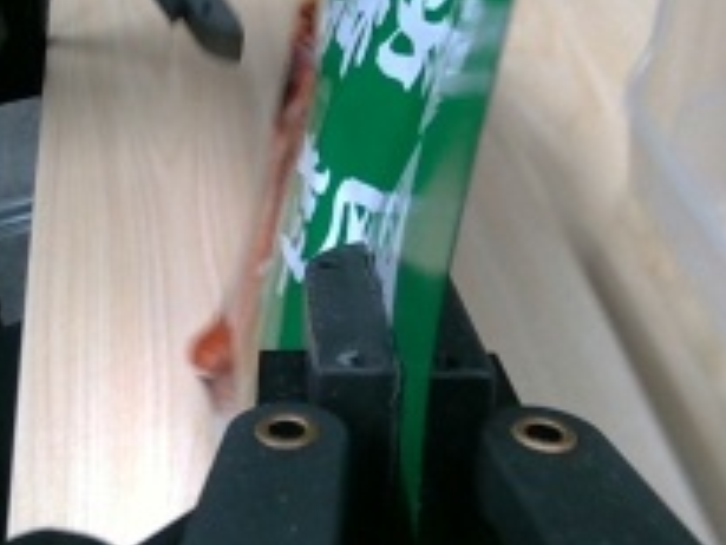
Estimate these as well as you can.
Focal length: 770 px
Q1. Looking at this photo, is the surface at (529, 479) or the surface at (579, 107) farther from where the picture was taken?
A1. surface at (579, 107)

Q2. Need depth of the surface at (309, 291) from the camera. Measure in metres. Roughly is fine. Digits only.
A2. 0.09

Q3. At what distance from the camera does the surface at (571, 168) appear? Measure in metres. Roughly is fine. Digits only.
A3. 0.32

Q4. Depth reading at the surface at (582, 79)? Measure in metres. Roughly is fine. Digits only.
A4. 0.35

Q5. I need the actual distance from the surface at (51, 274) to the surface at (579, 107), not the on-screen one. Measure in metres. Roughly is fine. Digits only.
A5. 0.24

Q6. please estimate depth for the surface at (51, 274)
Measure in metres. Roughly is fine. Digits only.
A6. 0.32

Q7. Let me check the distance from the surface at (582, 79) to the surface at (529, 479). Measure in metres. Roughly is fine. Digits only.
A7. 0.31

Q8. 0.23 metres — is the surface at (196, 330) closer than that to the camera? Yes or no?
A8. No.

